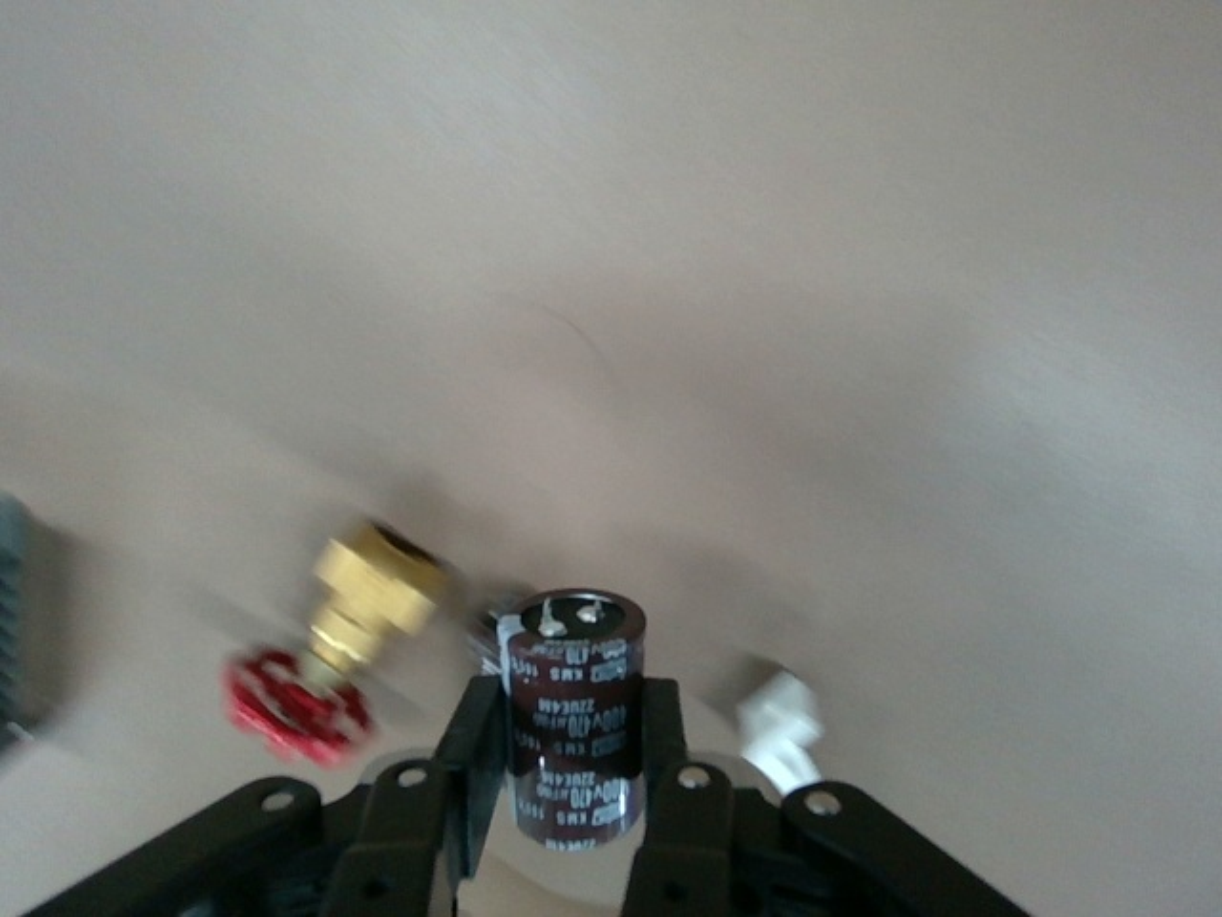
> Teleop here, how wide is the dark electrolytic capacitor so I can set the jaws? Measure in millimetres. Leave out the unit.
27
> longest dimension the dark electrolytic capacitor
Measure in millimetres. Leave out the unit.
52
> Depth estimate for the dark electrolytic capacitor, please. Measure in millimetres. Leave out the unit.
140
